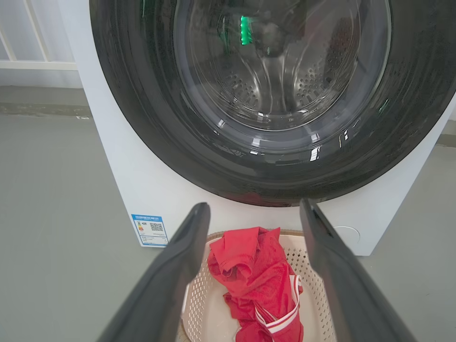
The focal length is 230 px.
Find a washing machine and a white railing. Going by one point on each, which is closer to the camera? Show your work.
Washing machine: pixel (271, 102), depth: about 36.5 cm
White railing: pixel (12, 63), depth: about 96.1 cm
Comparison: 36.5 < 96.1
Closer to the camera: washing machine
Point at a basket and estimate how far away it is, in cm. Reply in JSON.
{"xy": [210, 326], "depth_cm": 42.9}
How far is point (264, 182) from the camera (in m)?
0.389
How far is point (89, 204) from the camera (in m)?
0.649
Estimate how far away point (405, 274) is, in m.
0.543
